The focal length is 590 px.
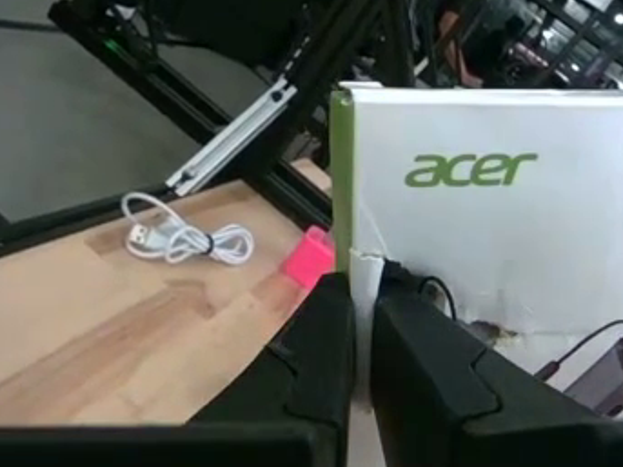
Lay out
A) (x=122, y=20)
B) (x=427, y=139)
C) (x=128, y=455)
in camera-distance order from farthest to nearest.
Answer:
(x=122, y=20) → (x=427, y=139) → (x=128, y=455)

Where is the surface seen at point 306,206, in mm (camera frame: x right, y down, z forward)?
(-5, -28, 593)

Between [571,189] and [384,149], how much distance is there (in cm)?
3.6

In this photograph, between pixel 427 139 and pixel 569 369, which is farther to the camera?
pixel 569 369

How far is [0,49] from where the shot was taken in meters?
2.305

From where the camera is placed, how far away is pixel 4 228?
34.3 centimetres

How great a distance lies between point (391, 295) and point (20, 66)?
257.4 cm

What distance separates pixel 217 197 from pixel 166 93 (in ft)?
0.493

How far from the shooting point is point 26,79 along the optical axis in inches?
88.46

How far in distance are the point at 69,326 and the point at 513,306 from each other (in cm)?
26.5

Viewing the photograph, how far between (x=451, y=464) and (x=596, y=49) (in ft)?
13.406

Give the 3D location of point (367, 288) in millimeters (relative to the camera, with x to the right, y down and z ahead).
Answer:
(9, 9, 100)

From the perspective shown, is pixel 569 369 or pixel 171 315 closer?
pixel 569 369

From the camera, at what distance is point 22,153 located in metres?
1.850

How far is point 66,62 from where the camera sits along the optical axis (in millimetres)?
2552

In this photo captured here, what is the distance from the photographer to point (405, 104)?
9.5 cm

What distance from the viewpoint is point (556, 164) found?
103mm

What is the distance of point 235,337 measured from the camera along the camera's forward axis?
391 millimetres

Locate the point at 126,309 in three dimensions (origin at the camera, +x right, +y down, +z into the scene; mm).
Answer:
(-109, 45, 352)

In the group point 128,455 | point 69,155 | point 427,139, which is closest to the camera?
point 128,455

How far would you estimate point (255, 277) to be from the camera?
1.531ft

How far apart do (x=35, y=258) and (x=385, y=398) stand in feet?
0.985

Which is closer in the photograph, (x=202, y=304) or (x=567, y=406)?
(x=567, y=406)
